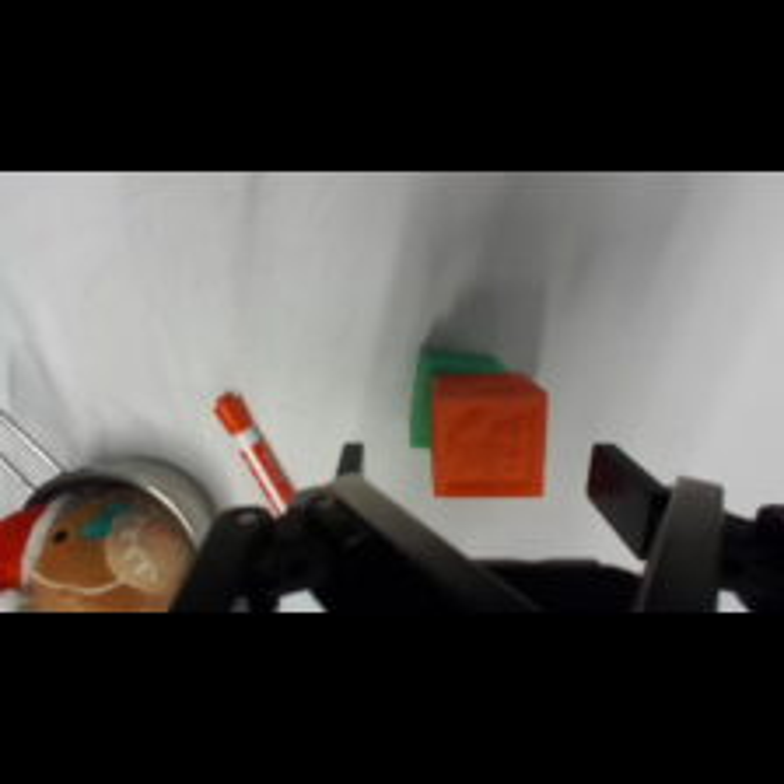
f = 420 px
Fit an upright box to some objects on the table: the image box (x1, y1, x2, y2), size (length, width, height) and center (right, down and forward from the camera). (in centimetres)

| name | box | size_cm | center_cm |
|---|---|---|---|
| red marker | [214, 396, 294, 514] | [9.6, 1.9, 1.6] | [-10.0, 4.5, 31.8] |

